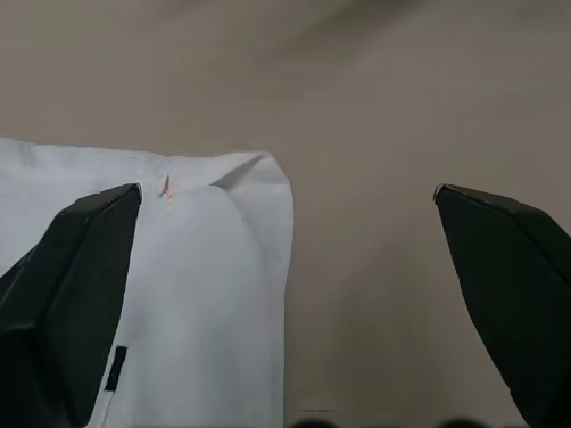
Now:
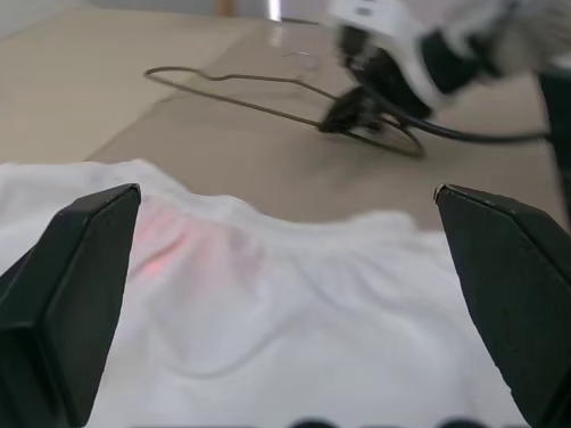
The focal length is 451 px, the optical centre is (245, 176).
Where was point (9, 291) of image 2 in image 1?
on the gripper
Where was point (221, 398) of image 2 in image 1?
hidden
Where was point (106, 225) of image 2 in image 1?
on the gripper
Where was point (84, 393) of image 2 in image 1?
on the gripper
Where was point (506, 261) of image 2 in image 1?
on the gripper
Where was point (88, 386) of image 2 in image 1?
on the gripper
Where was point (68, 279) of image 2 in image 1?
on the gripper
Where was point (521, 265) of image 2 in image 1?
on the gripper
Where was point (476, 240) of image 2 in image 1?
on the gripper
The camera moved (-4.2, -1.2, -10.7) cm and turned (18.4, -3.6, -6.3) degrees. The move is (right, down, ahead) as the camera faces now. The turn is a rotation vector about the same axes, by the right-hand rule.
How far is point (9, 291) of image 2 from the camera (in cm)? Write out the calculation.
Match in image 1: it moves with the camera, so can't triangulate
Depth ≈ 6.3 cm
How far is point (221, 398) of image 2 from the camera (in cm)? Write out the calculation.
Match in image 1: hidden, so can't triangulate
Depth ≈ 21.4 cm
